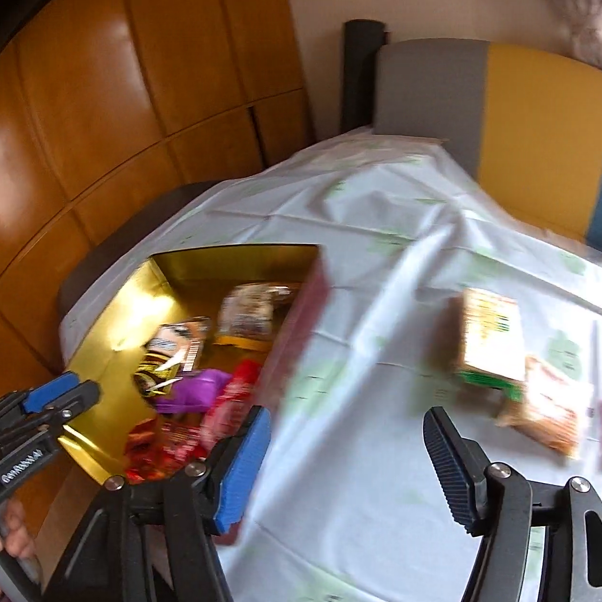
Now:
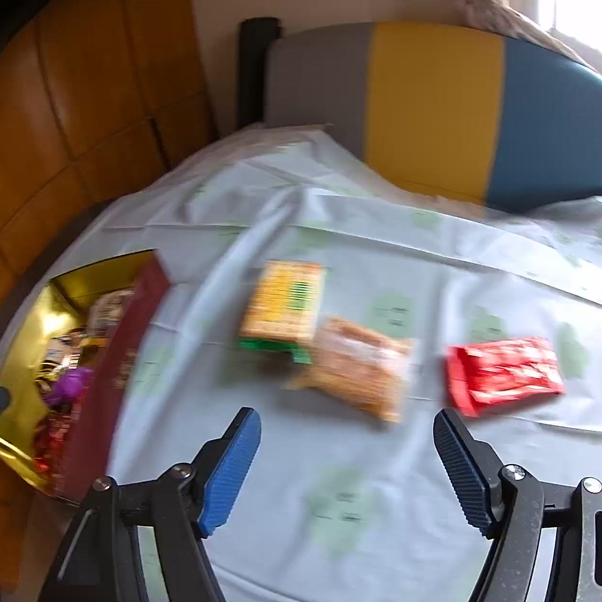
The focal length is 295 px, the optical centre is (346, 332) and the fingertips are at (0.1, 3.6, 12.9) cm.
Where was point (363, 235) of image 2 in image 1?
[531, 272]
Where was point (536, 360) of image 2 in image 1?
out of view
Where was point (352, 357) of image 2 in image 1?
[552, 398]
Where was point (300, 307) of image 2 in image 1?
[508, 342]
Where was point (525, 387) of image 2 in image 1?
out of view
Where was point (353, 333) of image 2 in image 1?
[550, 374]
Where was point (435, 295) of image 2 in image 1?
[594, 342]
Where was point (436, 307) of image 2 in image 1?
[595, 354]
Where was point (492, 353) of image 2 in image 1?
out of view
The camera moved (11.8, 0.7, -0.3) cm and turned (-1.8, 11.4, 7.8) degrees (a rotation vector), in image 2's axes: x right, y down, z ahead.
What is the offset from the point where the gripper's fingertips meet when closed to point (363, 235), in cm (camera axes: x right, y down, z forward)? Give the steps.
Match in image 1: (531, 272)
Lens distortion: too large to triangulate
Depth ≈ 32.4 cm
Right of the camera ≈ 2.0 cm
Down from the camera ≈ -11.2 cm
From the fingertips = (right, down, depth) - fingertips = (2.0, -11.2, 32.4) - (0.1, 3.6, 12.9) = (1.9, -14.8, 19.5) cm
Between the fingers? no
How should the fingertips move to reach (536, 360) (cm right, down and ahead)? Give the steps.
Match in image 1: out of view, so can't triangulate
Depth ≈ 21.5 cm
Right of the camera ≈ 16.3 cm
Down from the camera ≈ 2.3 cm
From the fingertips = (right, down, depth) - fingertips = (16.3, 2.3, 21.5) - (0.1, 3.6, 12.9) = (16.2, -1.3, 8.6) cm
Between the fingers? no
